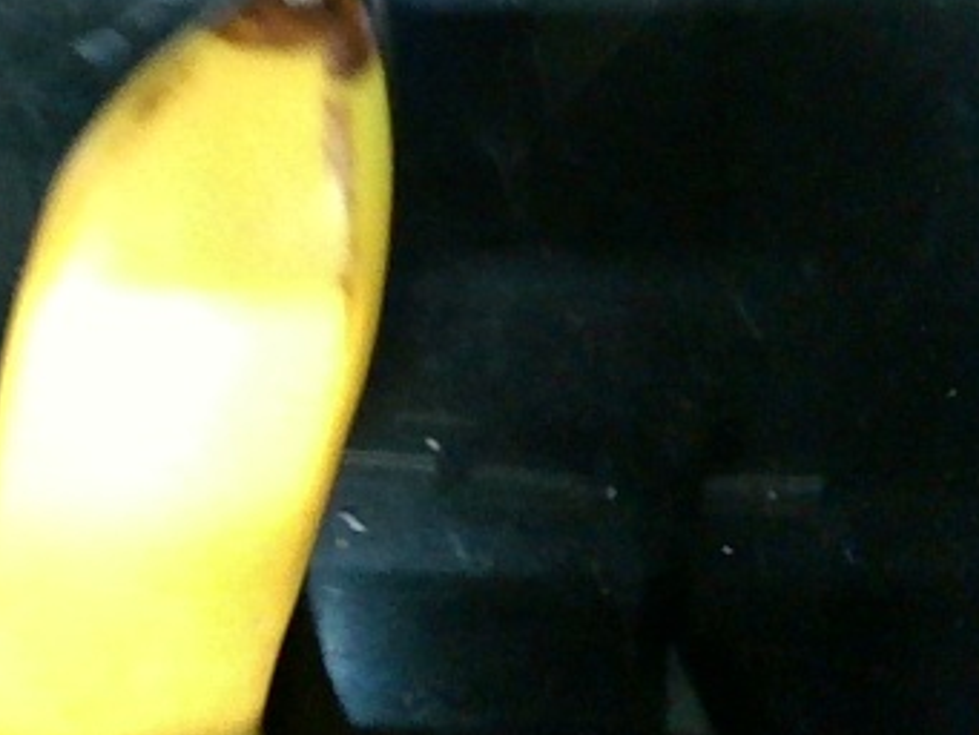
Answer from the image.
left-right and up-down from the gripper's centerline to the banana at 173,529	Left: 0.6 inches, up: 1.5 inches.
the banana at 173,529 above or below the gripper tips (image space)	Above.
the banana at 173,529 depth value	4.5 inches.
